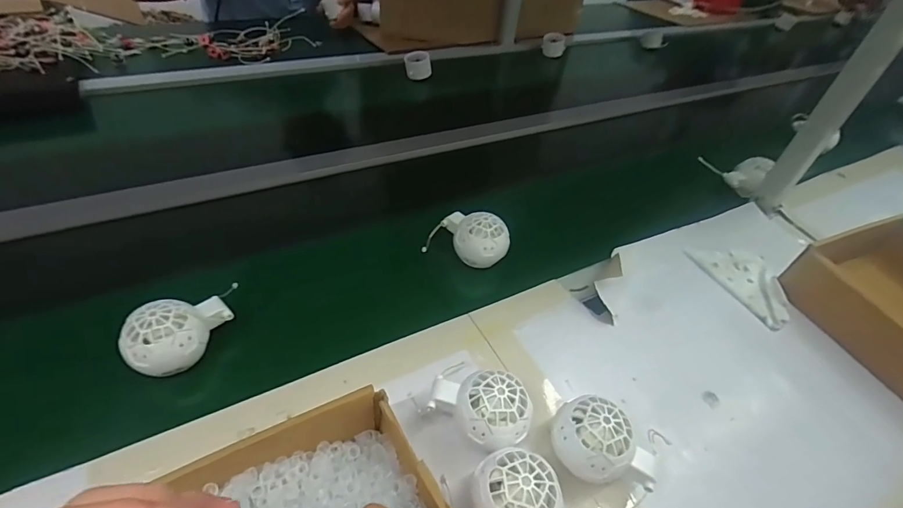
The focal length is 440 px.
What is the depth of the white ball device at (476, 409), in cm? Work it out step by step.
Opposite edges: (427, 407), (532, 407)
Physical span ~ 8.6 cm
Apparent span = 532 - 427 = 105 px
Depth = focal length * physical span / apparent span = 440 * 8.6 / 105 = 36.0 cm
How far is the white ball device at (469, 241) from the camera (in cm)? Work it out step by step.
Opposite edges: (421, 247), (509, 247)
Physical span ~ 10.3 cm
Apparent span = 509 - 421 = 88 px
Depth = focal length * physical span / apparent span = 440 * 10.3 / 88 = 51.5 cm
